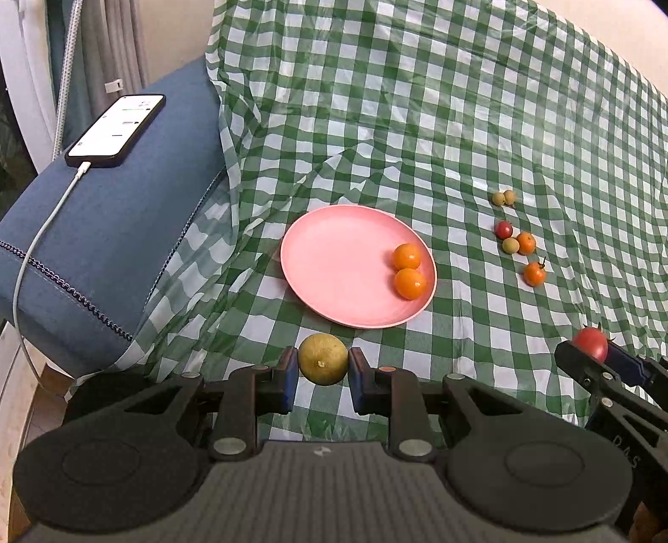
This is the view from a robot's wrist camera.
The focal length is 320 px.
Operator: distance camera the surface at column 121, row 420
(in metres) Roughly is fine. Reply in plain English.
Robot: Estimated at 0.06m.
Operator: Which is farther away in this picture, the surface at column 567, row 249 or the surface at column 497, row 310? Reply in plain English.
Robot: My answer is the surface at column 567, row 249.
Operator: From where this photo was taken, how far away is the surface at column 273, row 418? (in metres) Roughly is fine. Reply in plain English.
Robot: I'd estimate 0.28m.
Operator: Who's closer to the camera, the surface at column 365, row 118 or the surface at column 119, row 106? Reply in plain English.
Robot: The surface at column 119, row 106 is closer to the camera.
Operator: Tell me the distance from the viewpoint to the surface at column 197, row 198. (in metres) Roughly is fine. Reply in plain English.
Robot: Its depth is about 0.39m.
